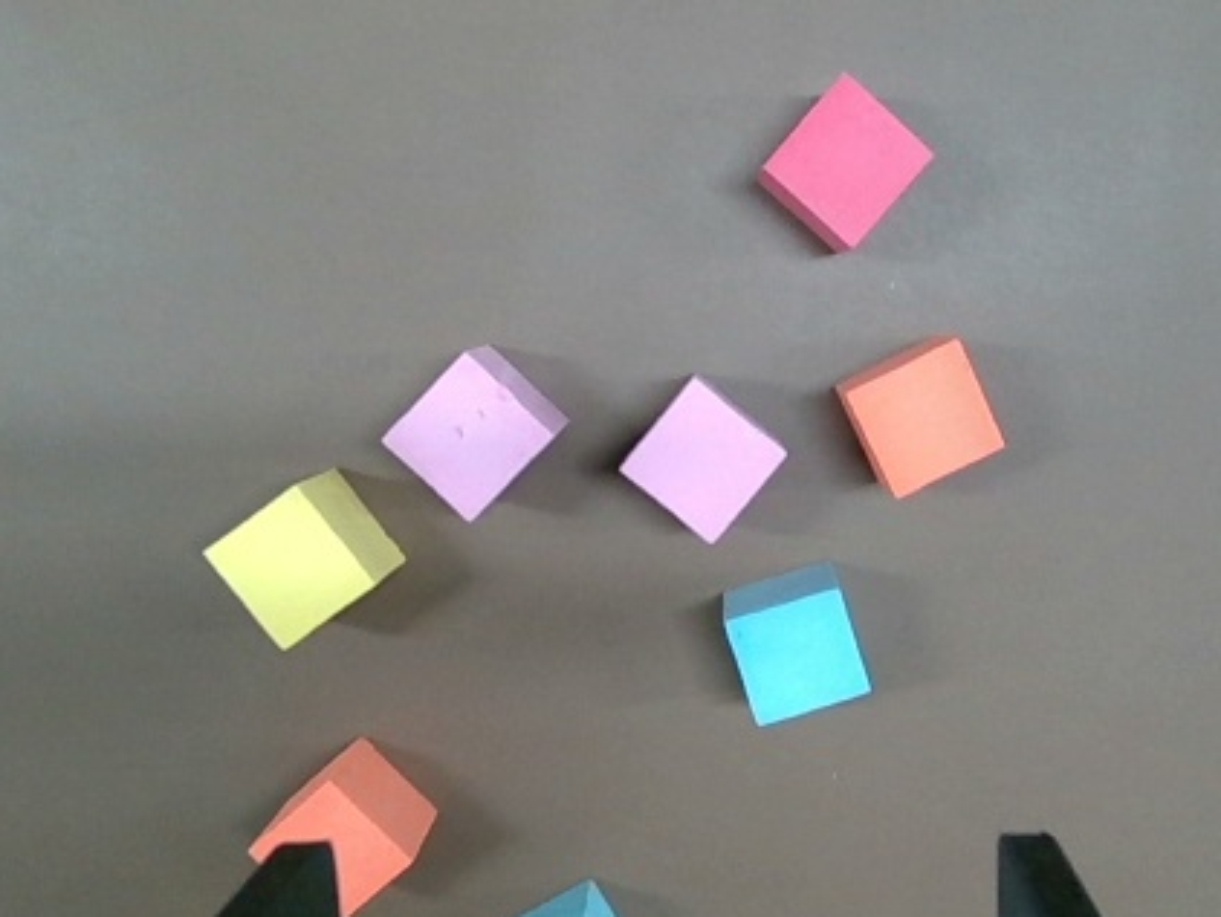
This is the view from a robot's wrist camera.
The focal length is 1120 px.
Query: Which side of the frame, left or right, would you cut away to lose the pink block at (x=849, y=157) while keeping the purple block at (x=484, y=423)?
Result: right
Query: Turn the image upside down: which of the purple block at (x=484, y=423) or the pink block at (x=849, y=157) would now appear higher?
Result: the purple block
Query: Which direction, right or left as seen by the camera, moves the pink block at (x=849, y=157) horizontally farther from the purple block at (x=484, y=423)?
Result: right
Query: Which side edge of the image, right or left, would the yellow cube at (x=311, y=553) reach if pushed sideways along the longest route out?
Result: right
